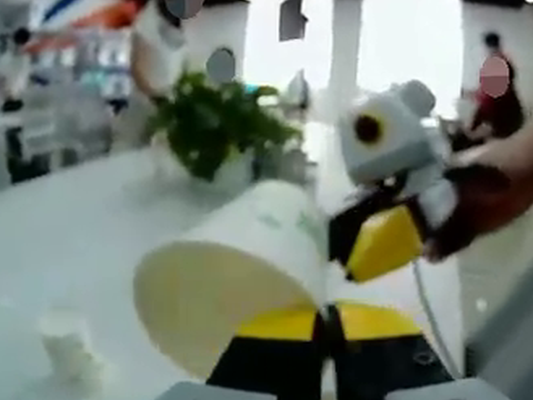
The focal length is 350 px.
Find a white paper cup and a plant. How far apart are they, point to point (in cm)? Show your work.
White paper cup: at (253, 263), depth ≈ 9.3 cm
Plant: at (209, 122), depth ≈ 72.6 cm
Difference in the image plane ≈ 24.3 cm
Depth difference = 72.6 - 9.3 = 63.3 cm
Straight-line distance = sqrt(difference in the image plane^2 + depth difference^2) = sqrt(24.3^2 + 63.3^2) = 67.8 cm
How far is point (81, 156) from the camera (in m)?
1.757
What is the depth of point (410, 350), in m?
0.079
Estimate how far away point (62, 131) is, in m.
2.014
